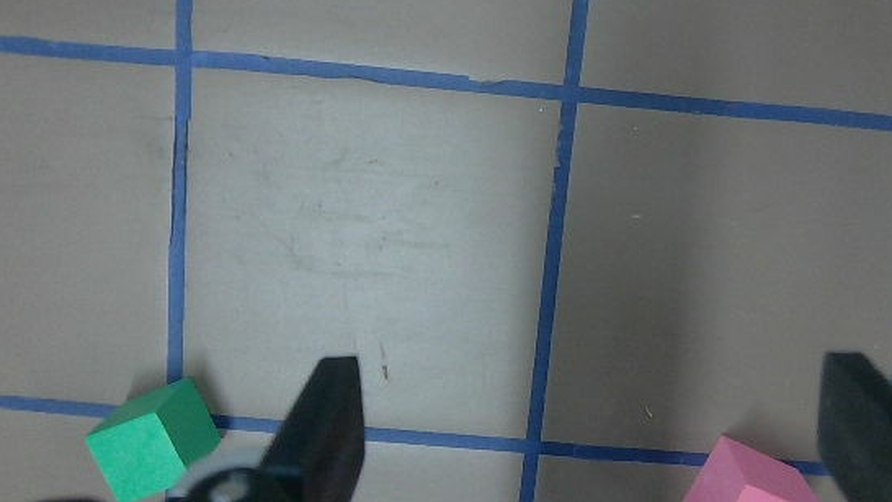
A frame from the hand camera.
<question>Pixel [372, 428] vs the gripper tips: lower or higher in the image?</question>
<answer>lower</answer>
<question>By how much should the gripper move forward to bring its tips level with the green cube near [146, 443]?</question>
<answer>25.7 centimetres</answer>
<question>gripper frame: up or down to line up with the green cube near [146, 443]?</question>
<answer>down</answer>
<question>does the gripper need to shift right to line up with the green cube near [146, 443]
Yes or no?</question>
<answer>no</answer>
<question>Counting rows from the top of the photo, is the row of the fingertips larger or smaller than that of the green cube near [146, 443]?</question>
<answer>smaller</answer>
